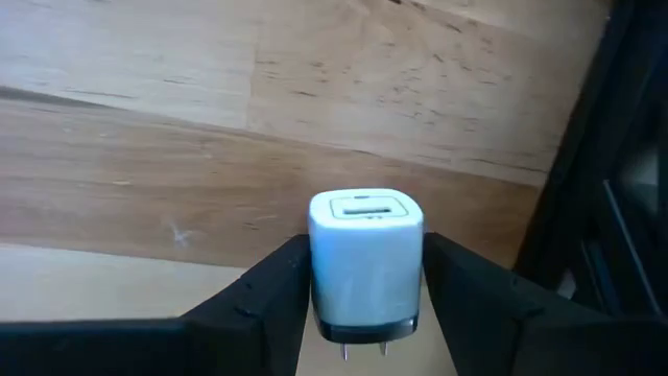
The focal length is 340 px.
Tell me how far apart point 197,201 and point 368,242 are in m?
0.05

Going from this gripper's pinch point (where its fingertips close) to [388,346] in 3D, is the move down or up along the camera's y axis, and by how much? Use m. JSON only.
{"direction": "down", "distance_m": 0.042}

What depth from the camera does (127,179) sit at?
9.6 cm

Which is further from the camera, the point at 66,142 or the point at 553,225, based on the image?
the point at 553,225

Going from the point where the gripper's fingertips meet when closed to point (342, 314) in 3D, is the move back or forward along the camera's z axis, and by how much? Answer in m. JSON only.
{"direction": "back", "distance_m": 0.021}

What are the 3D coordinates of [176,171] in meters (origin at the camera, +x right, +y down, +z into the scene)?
(-0.047, -0.005, 0.098)

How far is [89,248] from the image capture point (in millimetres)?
101

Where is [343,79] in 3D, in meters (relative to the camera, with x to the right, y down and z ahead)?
(0.001, -0.031, 0.096)

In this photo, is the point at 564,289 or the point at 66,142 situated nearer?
the point at 66,142

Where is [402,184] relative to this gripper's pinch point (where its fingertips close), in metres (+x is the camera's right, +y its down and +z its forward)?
(0.010, -0.020, 0.000)

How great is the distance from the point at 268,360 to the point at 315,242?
0.101ft

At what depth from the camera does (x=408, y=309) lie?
0.09 m

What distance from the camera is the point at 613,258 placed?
99 millimetres

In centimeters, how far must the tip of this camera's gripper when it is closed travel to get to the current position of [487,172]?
4.6

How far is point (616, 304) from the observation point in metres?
0.10

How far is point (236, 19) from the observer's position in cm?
8.8

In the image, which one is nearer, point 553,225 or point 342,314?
point 342,314

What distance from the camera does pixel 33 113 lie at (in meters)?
0.09

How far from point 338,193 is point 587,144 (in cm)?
8.0

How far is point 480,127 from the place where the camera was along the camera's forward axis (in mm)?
107

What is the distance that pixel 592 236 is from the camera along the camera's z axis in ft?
0.34

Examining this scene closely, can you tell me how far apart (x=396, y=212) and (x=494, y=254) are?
0.06 meters

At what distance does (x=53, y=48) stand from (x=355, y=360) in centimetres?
13.6

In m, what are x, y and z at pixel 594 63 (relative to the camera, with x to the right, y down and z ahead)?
(0.080, -0.039, 0.105)
